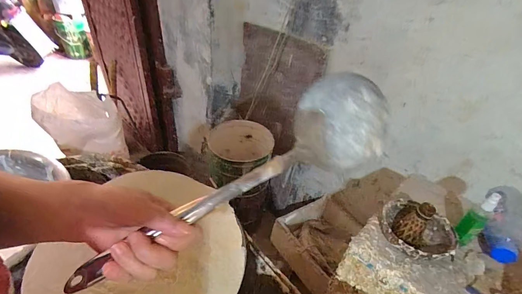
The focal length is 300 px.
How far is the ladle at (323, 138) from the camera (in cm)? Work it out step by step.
Edge pixels: (70, 276), (388, 117)
Physical span ~ 34.6 cm
Apparent span = sqrt((388 - 70)**2 + (276 - 117)**2) = 356 px
Depth = focal length * physical span / apparent span = 300 * 34.6 / 356 = 29.2 cm
